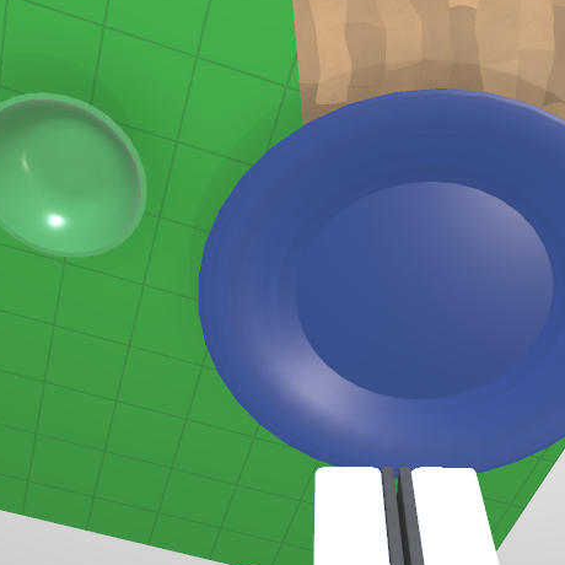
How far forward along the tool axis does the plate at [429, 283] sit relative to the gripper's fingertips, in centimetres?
30.4 centimetres
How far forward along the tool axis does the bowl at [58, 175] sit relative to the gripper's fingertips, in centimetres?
31.0 centimetres
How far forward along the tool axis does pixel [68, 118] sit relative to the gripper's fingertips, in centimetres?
30.7 centimetres
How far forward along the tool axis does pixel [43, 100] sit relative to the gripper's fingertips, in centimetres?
29.1 centimetres
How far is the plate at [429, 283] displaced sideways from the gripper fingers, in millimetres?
right 52 millimetres
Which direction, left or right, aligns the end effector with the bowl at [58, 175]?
left
